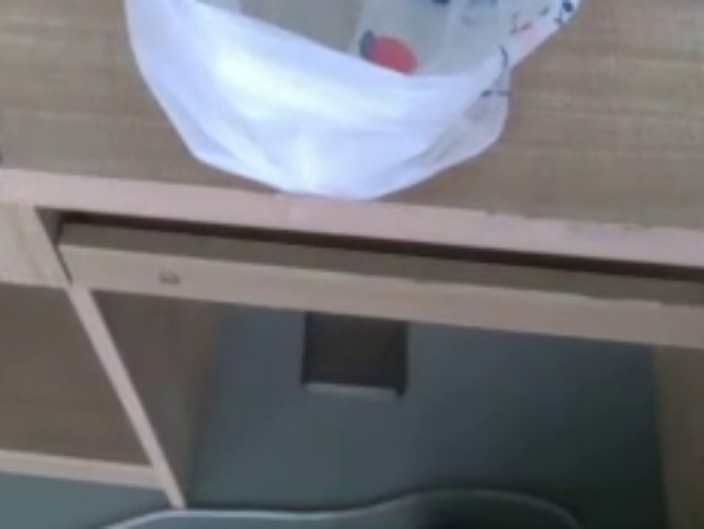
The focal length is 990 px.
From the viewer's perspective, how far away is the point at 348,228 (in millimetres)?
415

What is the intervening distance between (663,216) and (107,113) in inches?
8.98

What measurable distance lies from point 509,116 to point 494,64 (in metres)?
0.069

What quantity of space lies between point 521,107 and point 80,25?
19.6 cm

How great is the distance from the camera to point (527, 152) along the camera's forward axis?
0.416 meters

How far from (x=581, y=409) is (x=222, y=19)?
882 mm

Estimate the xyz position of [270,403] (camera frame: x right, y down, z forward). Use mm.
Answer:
(-92, 149, 1102)

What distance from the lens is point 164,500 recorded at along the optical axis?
105.3 centimetres

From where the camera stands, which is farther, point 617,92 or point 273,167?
point 617,92

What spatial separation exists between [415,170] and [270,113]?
74 mm

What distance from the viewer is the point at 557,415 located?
3.651ft

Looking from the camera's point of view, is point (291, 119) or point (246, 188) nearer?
point (291, 119)

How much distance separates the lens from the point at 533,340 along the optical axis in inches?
45.38

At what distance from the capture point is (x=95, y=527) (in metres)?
1.034

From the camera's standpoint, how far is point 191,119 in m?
0.364

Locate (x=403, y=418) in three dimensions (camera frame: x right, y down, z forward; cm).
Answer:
(5.0, 16.3, 110.2)

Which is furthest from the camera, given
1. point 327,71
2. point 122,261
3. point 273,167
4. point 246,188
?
point 122,261

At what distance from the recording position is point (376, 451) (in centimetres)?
108.5

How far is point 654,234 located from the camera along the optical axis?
1.326ft

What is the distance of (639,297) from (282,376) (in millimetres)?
668

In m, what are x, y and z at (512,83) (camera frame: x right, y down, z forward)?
(0.067, -0.077, 0.432)

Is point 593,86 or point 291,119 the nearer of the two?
point 291,119

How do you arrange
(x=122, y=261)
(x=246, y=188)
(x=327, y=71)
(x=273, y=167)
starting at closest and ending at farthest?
(x=327, y=71) → (x=273, y=167) → (x=246, y=188) → (x=122, y=261)
